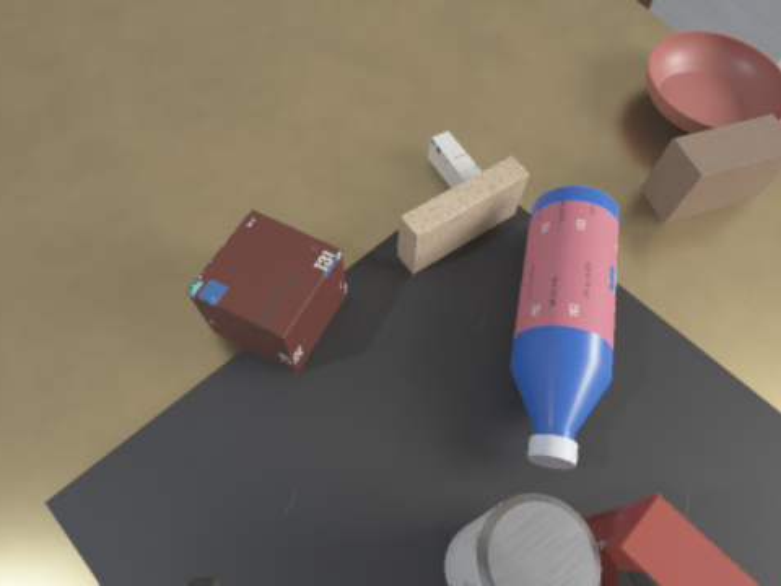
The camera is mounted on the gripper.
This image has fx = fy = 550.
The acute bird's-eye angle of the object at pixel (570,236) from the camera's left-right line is 77°.
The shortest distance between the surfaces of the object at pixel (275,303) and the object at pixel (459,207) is 5 cm.
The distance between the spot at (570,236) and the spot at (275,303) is 21 cm.
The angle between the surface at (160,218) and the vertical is 90°.
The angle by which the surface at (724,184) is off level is 90°.
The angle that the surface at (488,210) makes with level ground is 90°.
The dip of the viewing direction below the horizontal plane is 62°.
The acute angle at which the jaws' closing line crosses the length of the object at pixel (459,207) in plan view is 35°.
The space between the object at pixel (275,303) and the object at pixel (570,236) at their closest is 13 cm.
